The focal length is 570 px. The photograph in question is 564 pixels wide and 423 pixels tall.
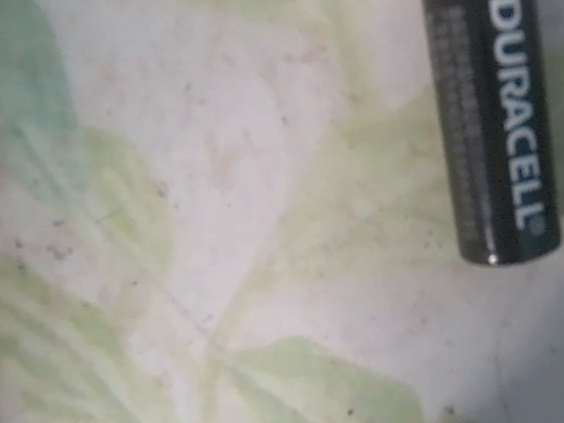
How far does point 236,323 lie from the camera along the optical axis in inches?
3.90

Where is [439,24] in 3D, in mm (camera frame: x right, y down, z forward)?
(18, -20, 64)

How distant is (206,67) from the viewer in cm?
8.9

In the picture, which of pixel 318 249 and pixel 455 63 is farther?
pixel 318 249

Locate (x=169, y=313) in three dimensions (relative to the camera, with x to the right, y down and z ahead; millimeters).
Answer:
(-17, 15, 103)

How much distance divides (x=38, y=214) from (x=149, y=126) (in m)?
0.026

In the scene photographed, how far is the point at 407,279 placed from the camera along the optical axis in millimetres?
85

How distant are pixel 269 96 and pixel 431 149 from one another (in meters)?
0.025

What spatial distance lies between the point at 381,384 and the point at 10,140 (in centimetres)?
6.9

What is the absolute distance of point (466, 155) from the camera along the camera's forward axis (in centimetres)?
6.5

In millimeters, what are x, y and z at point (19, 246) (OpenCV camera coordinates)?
(-41, 5, 111)

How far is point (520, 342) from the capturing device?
81 millimetres

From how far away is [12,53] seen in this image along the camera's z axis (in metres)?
0.101

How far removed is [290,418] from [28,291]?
4.9 cm

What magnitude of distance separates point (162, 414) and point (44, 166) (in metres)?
0.043

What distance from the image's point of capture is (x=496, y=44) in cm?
6.0

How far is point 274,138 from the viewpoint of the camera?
88 mm

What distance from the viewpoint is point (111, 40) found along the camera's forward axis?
9.4 centimetres

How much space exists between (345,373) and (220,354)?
21mm
